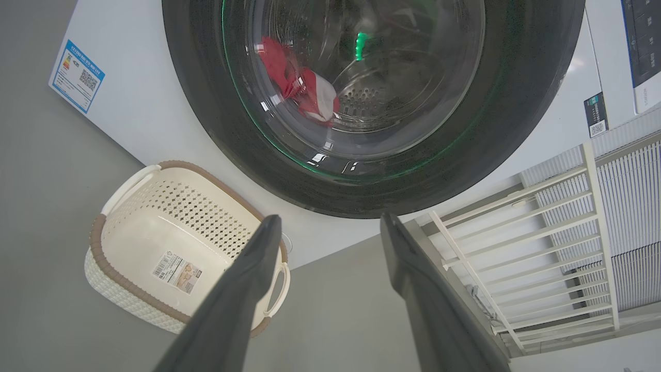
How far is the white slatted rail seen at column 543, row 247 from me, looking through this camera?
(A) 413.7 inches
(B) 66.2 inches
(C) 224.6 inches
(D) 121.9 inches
B
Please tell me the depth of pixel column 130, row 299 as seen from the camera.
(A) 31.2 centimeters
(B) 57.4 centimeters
A
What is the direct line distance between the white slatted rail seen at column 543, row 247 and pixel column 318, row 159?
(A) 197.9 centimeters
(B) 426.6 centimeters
A
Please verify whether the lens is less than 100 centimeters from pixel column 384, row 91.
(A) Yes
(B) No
A
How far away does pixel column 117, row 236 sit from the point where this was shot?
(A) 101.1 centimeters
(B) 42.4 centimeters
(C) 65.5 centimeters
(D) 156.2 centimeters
B
